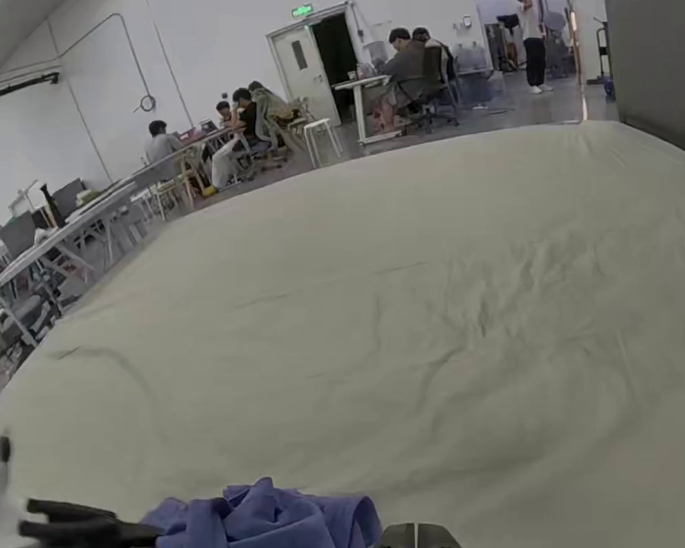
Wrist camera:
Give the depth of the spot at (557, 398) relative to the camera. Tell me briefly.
About 29.6 centimeters.

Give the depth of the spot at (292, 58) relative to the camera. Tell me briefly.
About 646.5 centimeters.

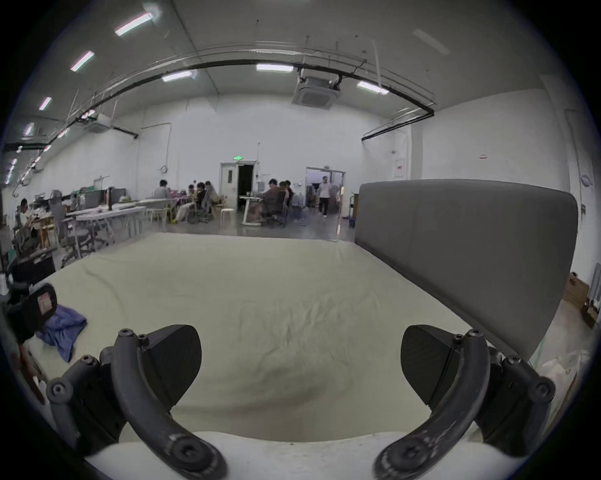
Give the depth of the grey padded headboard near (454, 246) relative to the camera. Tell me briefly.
About 51.9 centimeters.

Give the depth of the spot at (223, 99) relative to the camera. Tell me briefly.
About 548.4 centimeters.

